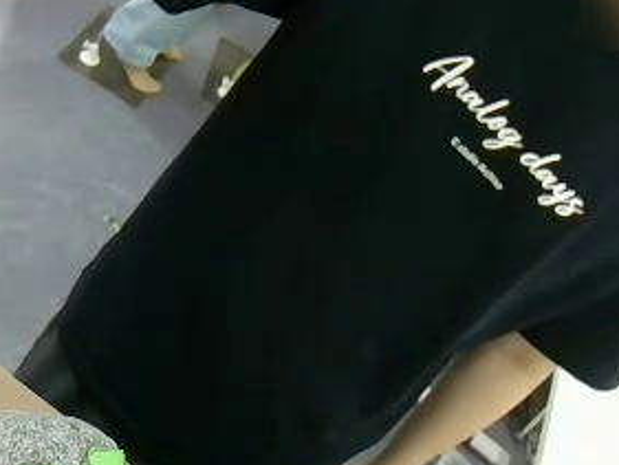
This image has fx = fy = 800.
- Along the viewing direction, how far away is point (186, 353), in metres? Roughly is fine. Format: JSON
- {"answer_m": 0.63}
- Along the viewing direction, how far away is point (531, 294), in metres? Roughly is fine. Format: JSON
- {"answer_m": 0.51}
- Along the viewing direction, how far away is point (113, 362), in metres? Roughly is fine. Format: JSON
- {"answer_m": 0.68}
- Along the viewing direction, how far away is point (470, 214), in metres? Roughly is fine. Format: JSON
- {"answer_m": 0.49}
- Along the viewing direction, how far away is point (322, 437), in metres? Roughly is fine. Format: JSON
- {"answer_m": 0.61}
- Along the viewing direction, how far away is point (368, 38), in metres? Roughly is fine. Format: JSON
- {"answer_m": 0.48}
